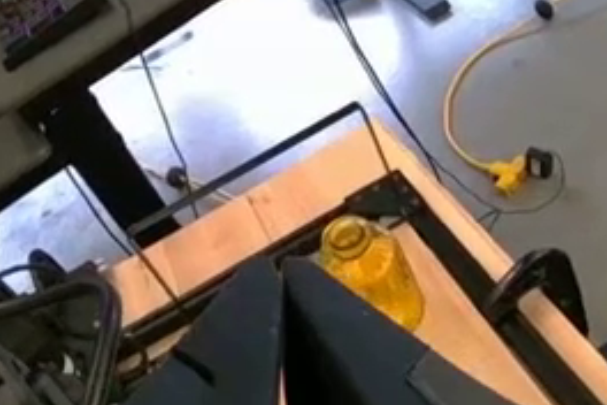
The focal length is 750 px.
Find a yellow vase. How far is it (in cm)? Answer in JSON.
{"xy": [362, 258], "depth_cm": 54.0}
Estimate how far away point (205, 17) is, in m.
2.973
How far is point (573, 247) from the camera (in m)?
1.565
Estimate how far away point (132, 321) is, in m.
0.751
